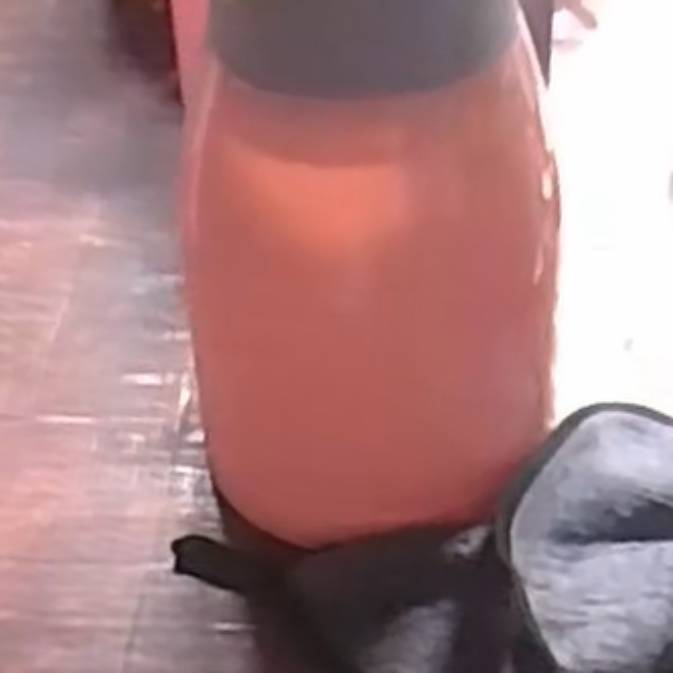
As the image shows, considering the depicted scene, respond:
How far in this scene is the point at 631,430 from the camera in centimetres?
54.6

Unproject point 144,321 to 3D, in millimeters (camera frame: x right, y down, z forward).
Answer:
(-84, -6, 645)

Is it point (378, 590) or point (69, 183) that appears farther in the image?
point (69, 183)

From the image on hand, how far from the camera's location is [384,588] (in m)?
0.522

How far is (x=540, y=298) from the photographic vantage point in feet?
1.710

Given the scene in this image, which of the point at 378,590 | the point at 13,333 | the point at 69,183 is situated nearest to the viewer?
the point at 378,590

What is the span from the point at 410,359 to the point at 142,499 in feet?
0.438

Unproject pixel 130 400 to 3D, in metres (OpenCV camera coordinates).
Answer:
(-0.086, 0.027, 0.608)

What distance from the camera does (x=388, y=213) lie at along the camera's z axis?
1.558ft

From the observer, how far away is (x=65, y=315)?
654mm

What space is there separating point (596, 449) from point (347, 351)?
10.6cm

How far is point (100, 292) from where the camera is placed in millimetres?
665

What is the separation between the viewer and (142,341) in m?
0.636

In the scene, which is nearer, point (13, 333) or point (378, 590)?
point (378, 590)

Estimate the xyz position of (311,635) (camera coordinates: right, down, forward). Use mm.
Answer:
(-9, 105, 509)

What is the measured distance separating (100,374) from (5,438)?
0.168ft

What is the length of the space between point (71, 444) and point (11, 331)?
83 mm

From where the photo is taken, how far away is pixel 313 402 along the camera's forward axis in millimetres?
512

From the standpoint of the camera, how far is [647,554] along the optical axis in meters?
0.505

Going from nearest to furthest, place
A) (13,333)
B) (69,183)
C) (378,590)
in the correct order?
(378,590) < (13,333) < (69,183)

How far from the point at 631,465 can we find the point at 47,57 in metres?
0.444
